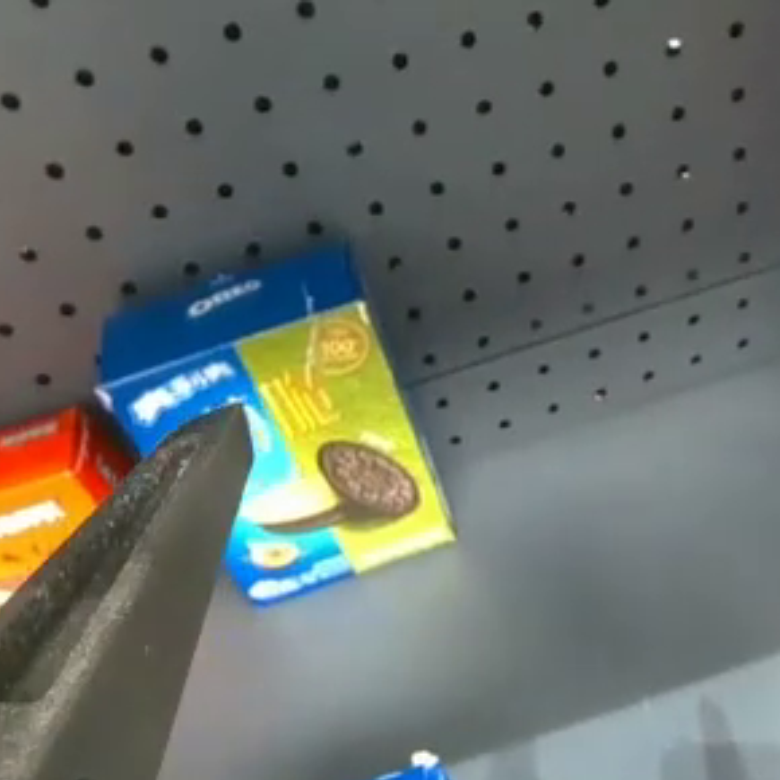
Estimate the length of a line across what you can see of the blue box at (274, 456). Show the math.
Real span ~ 14.0 cm
Edges: (211, 282), (321, 585)
Span in the image = sqrt((321 - 211)**2 + (585 - 282)**2) = 322 px
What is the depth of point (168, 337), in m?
0.32
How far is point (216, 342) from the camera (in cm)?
31.2
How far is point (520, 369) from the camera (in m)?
0.41
